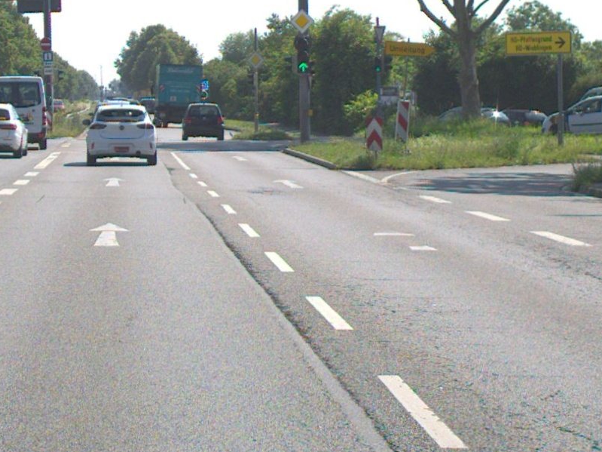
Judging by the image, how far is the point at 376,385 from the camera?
46.0 ft

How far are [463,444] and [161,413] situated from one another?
1678 mm

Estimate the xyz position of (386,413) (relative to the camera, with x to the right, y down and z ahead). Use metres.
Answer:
(0.42, 0.92, 12.86)

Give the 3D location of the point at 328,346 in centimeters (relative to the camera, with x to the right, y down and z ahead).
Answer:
(17, 74, 1601)

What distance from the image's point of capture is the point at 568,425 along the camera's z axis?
41.2ft

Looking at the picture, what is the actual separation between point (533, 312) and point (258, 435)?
290 inches

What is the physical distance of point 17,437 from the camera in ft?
38.4

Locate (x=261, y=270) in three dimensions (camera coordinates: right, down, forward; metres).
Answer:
(-0.35, 0.39, 23.13)

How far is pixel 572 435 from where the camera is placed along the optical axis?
12.2 metres

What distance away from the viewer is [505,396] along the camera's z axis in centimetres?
1364

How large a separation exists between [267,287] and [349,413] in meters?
8.30

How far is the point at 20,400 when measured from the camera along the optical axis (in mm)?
13147

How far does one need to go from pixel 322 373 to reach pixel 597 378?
1.55 m

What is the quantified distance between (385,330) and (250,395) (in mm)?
4109

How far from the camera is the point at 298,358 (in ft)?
50.6

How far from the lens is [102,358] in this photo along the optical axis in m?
15.2

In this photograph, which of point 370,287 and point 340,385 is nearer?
point 340,385

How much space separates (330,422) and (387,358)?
3.10 m

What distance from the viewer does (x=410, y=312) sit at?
62.7ft
